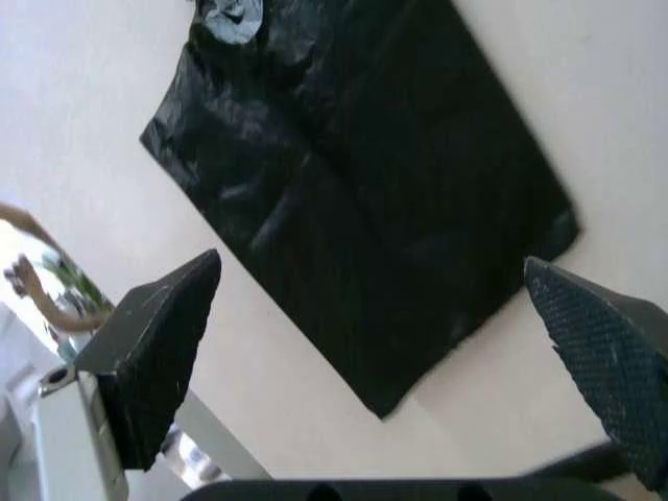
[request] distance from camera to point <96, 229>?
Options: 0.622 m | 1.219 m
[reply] 0.622 m
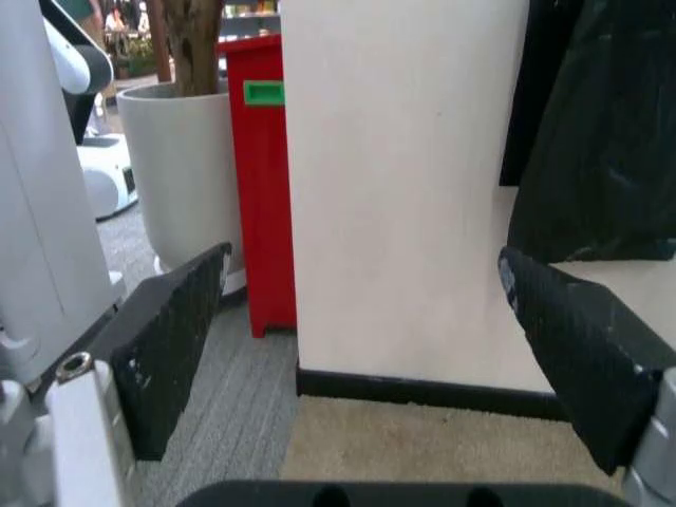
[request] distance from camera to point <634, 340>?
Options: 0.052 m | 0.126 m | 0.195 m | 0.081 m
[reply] 0.081 m
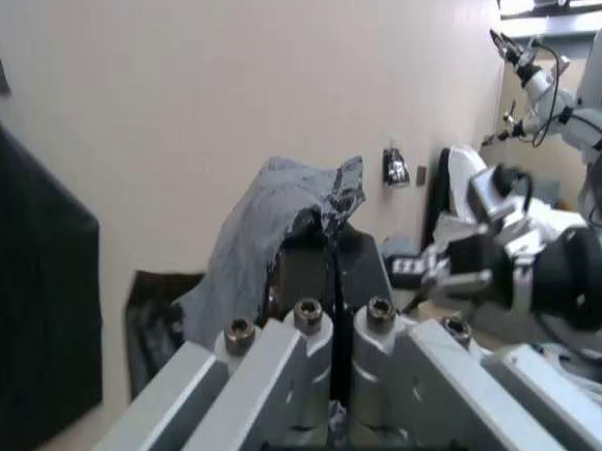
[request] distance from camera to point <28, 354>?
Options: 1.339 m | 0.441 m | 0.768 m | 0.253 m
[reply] 0.441 m
